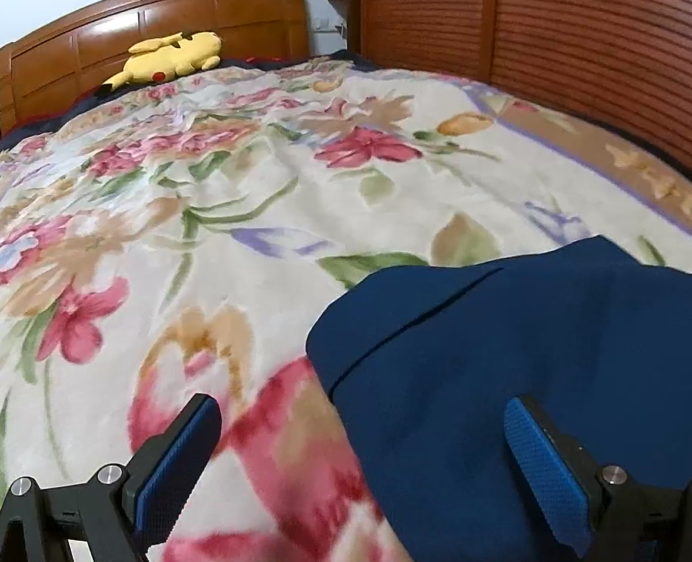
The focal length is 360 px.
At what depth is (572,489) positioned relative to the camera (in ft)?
0.194

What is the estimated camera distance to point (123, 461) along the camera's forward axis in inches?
5.69

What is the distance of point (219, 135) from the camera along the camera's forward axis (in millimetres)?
544

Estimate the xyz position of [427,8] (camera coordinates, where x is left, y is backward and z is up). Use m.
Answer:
(-0.223, -0.818, 0.796)

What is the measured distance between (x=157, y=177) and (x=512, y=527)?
19.69 inches

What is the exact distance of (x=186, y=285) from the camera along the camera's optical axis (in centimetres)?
25.0

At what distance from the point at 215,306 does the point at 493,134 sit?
0.419m

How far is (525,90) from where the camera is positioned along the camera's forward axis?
0.670 metres

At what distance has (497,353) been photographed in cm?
13.0

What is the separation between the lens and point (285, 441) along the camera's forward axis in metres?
0.158

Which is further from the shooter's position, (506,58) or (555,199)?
(506,58)

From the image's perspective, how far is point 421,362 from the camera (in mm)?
132

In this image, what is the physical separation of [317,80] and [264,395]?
91.7 cm

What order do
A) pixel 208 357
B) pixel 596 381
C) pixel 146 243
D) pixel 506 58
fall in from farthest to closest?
pixel 506 58 > pixel 146 243 > pixel 208 357 > pixel 596 381

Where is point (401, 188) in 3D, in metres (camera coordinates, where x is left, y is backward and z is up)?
(-0.053, -0.345, 0.091)

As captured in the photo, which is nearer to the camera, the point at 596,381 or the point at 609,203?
the point at 596,381

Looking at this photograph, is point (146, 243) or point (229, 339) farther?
point (146, 243)

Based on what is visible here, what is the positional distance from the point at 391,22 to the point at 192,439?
1288 millimetres

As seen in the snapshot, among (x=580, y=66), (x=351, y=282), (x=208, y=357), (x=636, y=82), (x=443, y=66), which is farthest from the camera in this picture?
(x=443, y=66)

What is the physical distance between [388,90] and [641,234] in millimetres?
509

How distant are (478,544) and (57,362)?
272 mm

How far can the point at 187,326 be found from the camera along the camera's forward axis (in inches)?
8.59

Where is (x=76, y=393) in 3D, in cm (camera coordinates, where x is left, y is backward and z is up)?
(17.1, -17.5, -6.7)
